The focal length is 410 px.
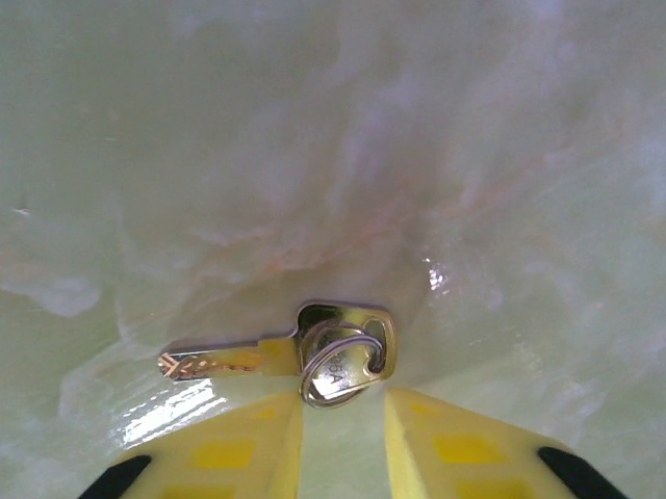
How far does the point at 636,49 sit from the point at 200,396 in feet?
0.38

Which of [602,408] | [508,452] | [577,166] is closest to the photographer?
[508,452]

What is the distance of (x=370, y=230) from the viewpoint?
0.09m

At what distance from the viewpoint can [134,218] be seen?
0.08 metres

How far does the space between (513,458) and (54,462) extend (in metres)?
0.10

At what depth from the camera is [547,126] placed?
80 millimetres

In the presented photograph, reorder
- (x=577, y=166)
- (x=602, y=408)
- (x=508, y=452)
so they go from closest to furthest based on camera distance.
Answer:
(x=508, y=452), (x=577, y=166), (x=602, y=408)

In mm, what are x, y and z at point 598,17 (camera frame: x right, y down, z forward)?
(49, -43, 74)

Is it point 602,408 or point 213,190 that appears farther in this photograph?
point 602,408

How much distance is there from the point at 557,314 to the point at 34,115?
0.12 metres

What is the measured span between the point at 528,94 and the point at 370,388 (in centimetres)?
7.3

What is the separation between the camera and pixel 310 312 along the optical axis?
9.0 cm

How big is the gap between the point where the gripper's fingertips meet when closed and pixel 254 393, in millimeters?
22

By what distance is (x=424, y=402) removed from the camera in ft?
0.27

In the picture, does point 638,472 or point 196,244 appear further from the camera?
point 638,472

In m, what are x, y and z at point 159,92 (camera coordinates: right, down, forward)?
(-0.031, -0.028, 0.072)

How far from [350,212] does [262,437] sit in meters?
0.04

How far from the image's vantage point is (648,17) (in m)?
0.07

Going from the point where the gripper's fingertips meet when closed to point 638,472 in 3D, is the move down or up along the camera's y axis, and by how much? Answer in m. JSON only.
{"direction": "down", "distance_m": 0.030}

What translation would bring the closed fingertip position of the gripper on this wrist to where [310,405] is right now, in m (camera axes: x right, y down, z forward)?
(-0.008, 0.002, 0.006)

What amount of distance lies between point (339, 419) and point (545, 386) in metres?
0.05

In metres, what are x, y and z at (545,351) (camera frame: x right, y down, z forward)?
(0.052, 0.025, 0.100)

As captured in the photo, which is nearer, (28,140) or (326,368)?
(28,140)

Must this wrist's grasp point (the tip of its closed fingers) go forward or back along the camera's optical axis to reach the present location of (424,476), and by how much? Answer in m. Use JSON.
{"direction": "back", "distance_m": 0.036}

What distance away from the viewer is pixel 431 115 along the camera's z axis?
7.8cm

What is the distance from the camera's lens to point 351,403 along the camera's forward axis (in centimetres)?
10.0

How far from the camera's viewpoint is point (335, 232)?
8.4cm
